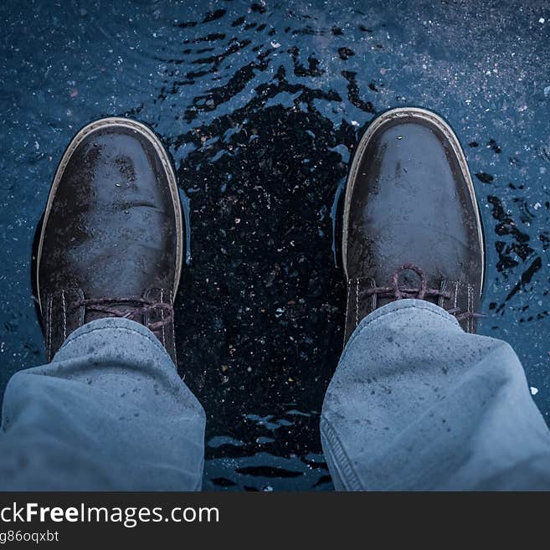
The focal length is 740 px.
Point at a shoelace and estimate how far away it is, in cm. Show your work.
Location: (413, 292)
Opposite edges: (362, 290), (484, 316)
Apparent size = √((484 − 362)² + (316 − 290)²) = 125 px
True size ≈ 9.3 cm
Depth = focal length × true size / apparent size = 740 × 9.3 / 125 = 55.1 cm
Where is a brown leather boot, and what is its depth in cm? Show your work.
Location: (110, 233)
Opposite edges: (49, 359), (123, 120)
Apparent size = √((123 − 49)² + (359 − 120)²) = 250 px
True size ≈ 19.0 cm
Depth = focal length × true size / apparent size = 740 × 19.0 / 250 = 56.2 cm
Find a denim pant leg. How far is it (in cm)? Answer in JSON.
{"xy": [439, 413], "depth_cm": 43.8}
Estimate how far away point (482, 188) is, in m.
0.581
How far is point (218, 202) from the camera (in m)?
0.570
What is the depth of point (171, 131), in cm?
56.9
